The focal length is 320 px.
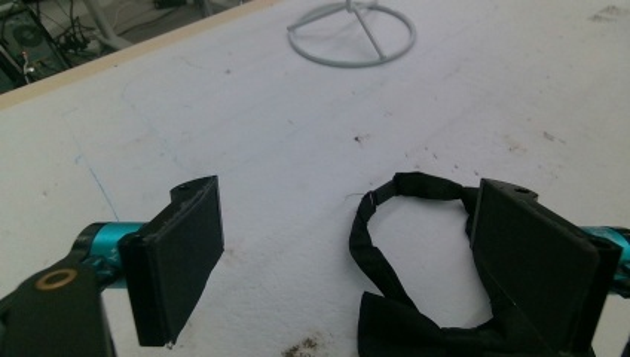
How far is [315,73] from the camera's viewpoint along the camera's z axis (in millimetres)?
309

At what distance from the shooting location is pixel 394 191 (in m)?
0.213

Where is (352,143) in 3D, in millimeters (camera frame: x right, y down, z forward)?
(29, -27, 249)

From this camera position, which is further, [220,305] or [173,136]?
[173,136]

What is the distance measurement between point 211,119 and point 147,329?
22.7 cm

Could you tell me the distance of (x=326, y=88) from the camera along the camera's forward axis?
0.294m

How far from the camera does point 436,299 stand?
17.4 centimetres

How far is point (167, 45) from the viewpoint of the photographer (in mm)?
355

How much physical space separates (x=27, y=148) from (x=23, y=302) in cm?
28.0

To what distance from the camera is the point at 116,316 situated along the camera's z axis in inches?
6.85

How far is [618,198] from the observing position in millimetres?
209

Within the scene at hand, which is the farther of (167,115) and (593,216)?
(167,115)

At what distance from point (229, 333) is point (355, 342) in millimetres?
65

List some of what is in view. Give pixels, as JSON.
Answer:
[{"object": "bow tie", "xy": [415, 330]}]

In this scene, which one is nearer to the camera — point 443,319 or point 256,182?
point 443,319

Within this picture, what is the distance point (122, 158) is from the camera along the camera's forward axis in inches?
9.80

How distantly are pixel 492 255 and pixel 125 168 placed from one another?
0.246m

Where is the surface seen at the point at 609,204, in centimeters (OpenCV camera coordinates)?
(19.0, 1.7, 20.6)
